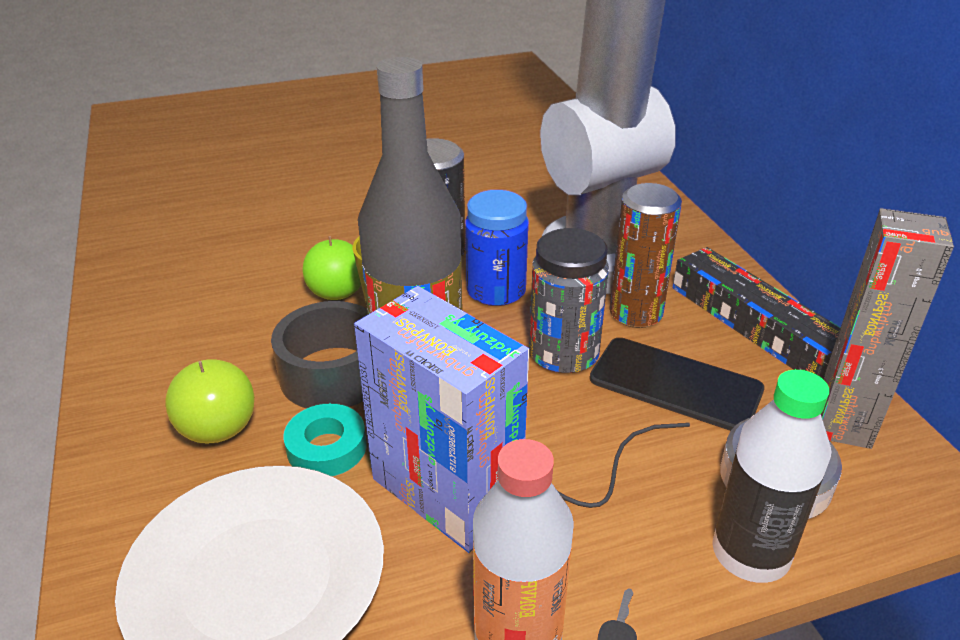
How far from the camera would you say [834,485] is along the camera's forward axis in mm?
613

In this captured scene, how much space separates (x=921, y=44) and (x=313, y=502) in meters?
0.772

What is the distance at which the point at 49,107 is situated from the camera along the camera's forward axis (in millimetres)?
2861

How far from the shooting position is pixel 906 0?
887mm

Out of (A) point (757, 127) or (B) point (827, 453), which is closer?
(B) point (827, 453)

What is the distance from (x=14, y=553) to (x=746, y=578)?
4.213ft

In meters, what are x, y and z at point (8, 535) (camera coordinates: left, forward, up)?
(0.809, 1.430, -0.370)

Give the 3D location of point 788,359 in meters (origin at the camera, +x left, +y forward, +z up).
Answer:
(-0.282, 0.762, -0.036)

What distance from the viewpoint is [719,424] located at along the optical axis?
70.1 cm

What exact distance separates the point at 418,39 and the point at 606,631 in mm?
3157

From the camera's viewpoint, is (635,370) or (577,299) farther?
(635,370)

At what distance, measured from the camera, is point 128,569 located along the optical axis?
0.572 metres

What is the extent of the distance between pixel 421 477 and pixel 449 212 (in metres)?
0.192

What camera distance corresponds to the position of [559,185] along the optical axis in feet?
2.690

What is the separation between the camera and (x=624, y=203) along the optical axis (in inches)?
29.37

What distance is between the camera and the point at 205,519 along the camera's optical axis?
0.616 metres

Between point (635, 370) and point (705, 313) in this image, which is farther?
point (705, 313)
